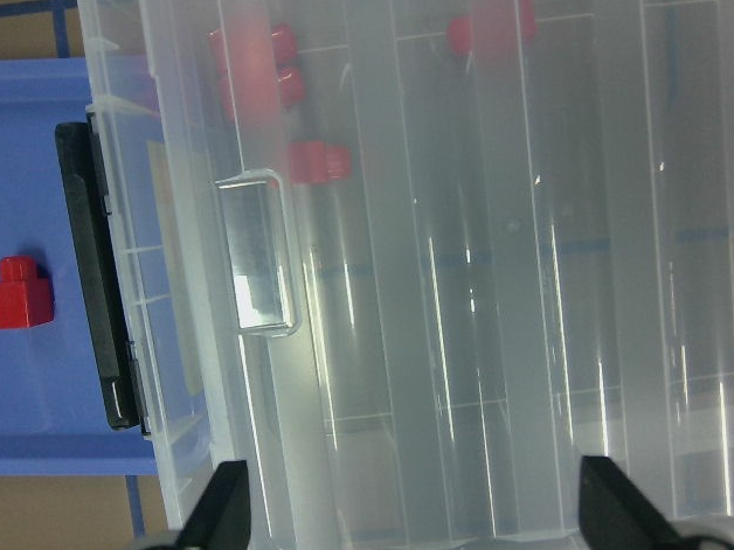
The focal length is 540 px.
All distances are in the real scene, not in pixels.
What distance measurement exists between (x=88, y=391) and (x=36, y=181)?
184mm

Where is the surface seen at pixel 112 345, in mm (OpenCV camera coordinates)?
(-147, 41, 314)

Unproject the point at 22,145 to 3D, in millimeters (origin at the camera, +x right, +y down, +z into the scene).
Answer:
(-286, -108, 450)

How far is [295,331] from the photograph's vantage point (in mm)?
278

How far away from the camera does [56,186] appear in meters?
0.454

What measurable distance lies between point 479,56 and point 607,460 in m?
0.197

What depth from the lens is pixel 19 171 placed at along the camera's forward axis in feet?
1.485

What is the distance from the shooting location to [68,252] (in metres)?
0.460

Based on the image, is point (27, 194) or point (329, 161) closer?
point (329, 161)

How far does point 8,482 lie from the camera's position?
1.573 feet

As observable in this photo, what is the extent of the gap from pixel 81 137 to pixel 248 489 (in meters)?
0.241

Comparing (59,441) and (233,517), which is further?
(59,441)

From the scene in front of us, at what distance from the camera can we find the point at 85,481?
0.478 metres

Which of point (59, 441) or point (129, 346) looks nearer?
point (129, 346)

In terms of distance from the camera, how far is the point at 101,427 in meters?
0.474

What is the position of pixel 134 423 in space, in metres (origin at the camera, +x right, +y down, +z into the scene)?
(-0.138, 0.088, 0.322)

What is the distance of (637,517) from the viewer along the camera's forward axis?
0.372 feet

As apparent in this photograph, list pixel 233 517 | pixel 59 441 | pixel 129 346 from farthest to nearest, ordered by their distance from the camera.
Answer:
pixel 59 441 > pixel 129 346 > pixel 233 517

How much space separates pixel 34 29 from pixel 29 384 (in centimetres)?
29.8

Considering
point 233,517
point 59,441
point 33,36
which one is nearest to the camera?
point 233,517

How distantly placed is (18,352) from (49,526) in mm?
160

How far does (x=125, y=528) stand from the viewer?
483 millimetres

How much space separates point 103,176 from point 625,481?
275mm
